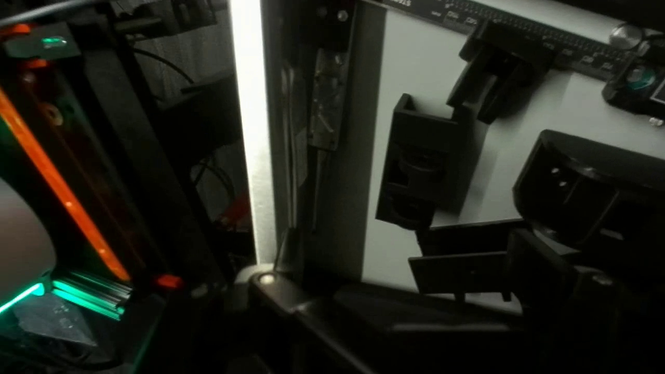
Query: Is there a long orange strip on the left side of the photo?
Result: Yes, there is a long orange strip on the left.
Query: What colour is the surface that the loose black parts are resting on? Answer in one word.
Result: White
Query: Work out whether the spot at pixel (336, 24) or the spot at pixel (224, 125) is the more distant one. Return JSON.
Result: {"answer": "spot at pixel (224, 125)"}
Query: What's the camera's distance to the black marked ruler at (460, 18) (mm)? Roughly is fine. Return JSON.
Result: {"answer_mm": 198}
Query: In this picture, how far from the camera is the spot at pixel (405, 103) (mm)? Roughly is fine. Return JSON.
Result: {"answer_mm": 224}
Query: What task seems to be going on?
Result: Possibly handling black parts on a white surface
